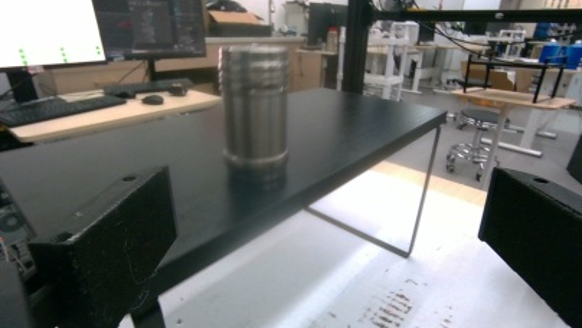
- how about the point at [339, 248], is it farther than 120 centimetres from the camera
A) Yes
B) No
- B)
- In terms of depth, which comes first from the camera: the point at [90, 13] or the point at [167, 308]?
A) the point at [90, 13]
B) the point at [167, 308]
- B)
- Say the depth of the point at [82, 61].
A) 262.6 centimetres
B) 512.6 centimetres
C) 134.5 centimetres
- C)
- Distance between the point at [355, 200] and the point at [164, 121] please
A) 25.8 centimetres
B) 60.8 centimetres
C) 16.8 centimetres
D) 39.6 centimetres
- D)
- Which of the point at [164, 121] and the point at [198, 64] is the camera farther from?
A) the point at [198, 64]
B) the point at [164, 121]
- A)
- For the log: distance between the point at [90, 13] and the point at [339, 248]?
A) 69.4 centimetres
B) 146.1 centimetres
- B)
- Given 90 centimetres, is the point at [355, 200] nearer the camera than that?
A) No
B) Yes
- B)
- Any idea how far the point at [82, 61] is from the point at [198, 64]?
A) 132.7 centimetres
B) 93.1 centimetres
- A)
